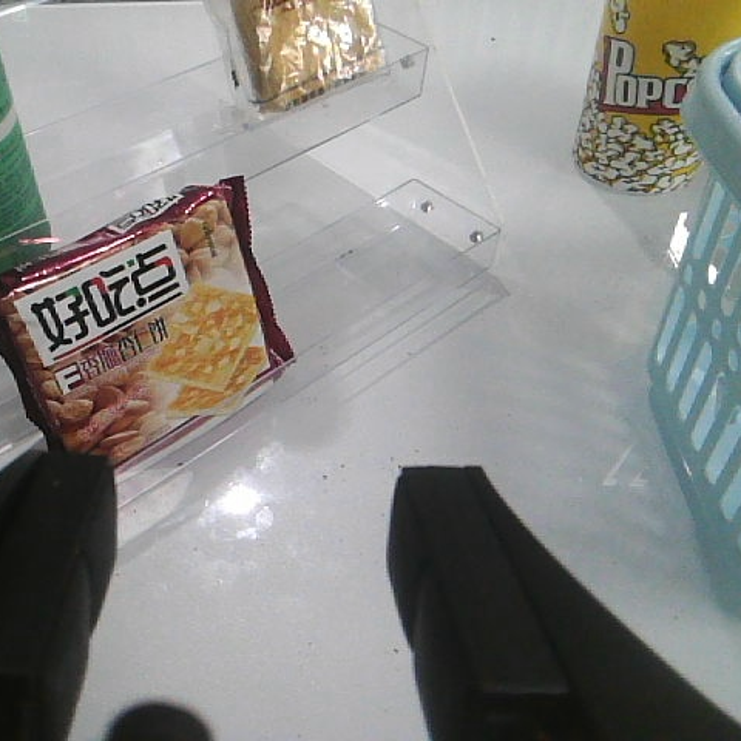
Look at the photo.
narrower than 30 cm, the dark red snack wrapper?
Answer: Yes.
